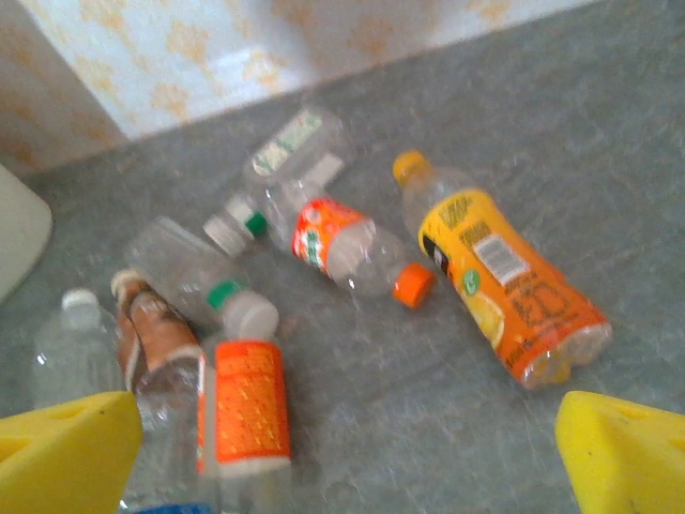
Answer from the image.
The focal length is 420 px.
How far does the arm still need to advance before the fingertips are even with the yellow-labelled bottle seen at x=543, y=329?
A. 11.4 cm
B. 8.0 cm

A

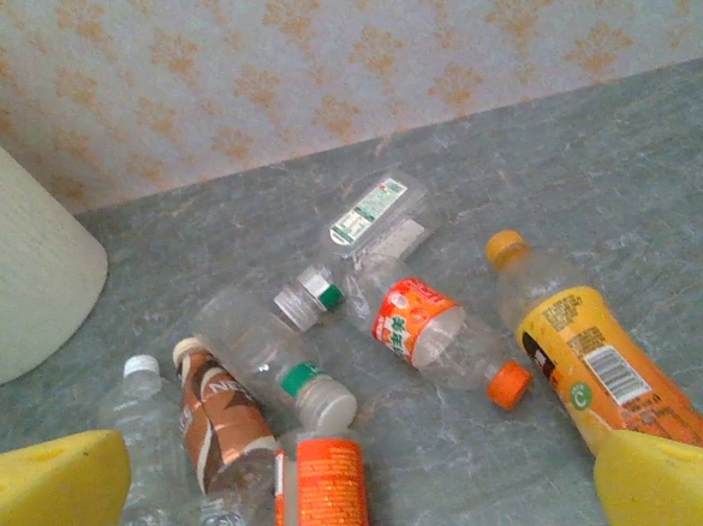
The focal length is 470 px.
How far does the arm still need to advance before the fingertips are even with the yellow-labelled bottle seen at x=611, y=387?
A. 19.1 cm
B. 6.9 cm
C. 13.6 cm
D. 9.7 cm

C

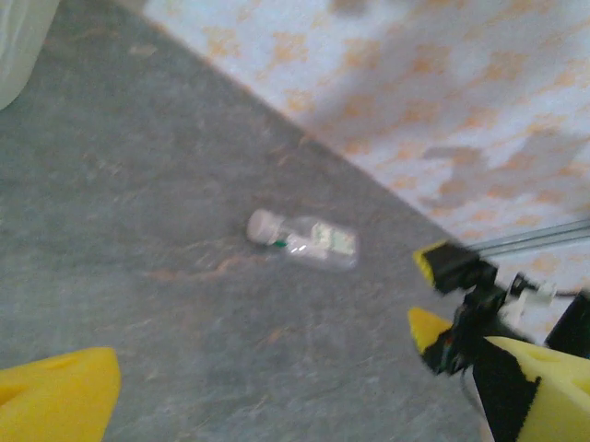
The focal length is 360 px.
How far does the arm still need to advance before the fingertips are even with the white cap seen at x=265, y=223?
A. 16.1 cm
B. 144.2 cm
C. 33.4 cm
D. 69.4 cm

C

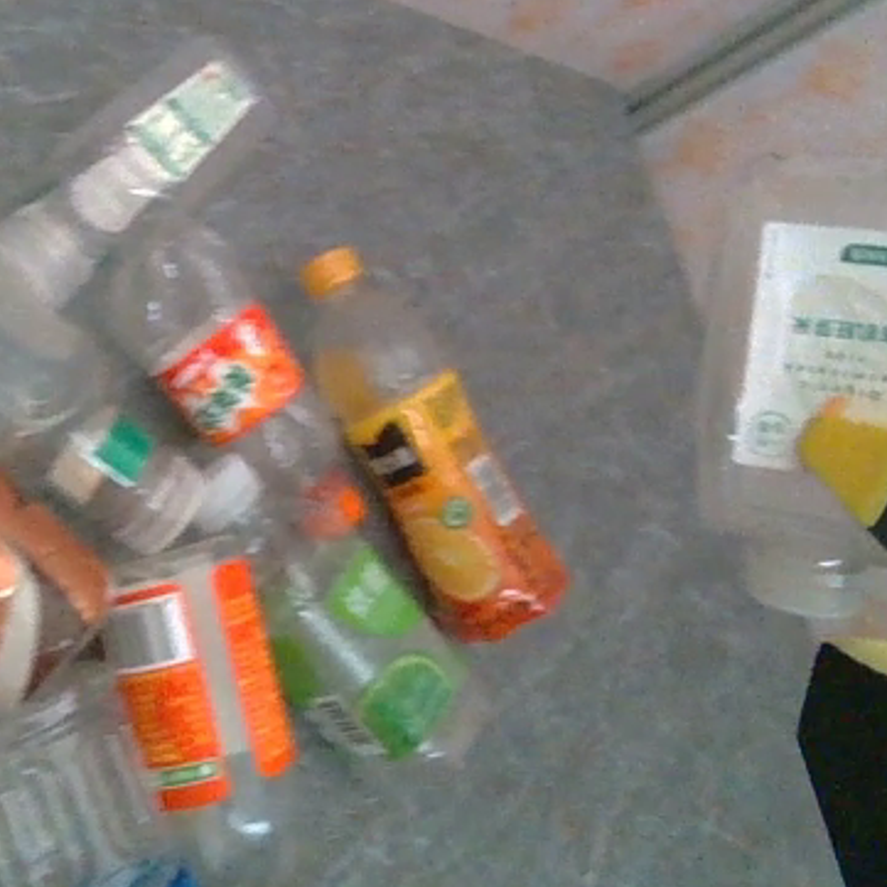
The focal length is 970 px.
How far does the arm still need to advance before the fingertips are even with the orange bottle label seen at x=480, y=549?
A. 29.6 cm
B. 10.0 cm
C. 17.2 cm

A

